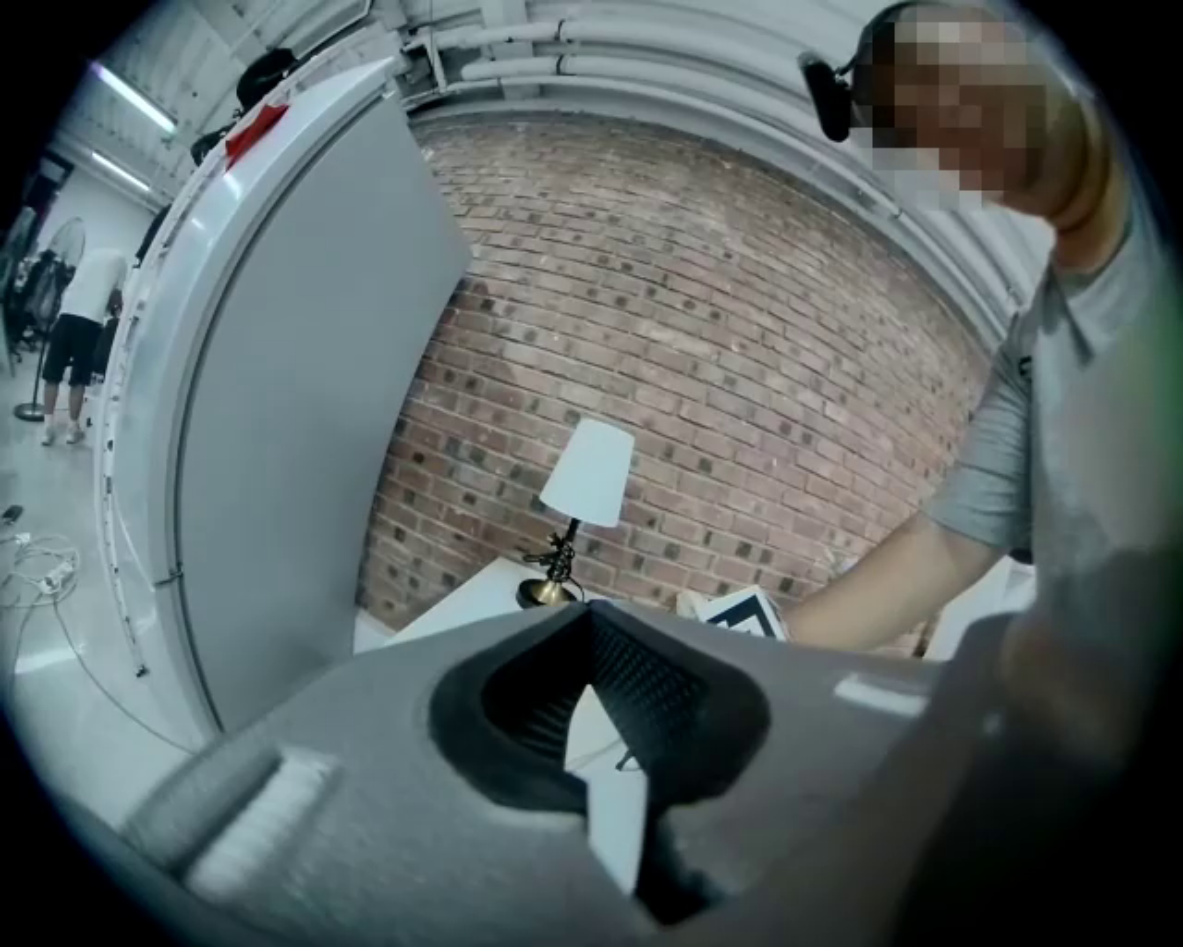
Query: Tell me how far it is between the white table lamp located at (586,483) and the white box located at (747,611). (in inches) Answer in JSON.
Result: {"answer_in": 13.2}
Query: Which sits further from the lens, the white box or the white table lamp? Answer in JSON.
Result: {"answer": "white table lamp"}
